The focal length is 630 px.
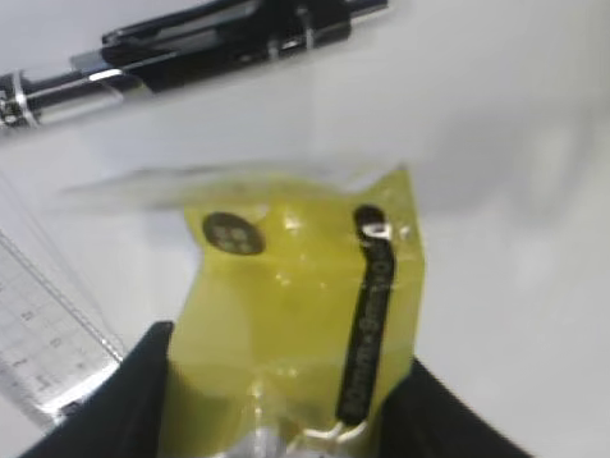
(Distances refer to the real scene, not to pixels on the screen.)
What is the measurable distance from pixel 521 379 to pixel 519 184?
6.2 cm

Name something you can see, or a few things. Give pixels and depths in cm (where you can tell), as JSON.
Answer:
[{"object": "black click pen", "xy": [151, 59], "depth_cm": 12.0}, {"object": "crumpled yellow-and-clear plastic wrapper", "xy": [290, 333]}]

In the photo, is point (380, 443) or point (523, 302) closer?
point (380, 443)

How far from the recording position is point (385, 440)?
92 mm

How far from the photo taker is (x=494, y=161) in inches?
6.13

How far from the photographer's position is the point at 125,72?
0.395ft

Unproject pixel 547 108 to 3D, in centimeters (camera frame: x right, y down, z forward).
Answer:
(5.7, -2.9, 15.2)

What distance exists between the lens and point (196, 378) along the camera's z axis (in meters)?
0.103

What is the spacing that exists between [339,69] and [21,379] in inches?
4.24

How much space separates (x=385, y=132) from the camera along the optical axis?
147mm

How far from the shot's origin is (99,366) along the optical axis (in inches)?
6.19

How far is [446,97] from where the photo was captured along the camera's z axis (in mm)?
146

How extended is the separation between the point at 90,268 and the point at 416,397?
0.089m

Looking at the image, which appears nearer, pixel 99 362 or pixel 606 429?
pixel 99 362

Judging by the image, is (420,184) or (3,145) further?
(420,184)

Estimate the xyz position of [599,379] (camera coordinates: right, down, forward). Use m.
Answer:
(0.086, 0.044, 0.193)

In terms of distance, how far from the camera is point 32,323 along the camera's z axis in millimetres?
147
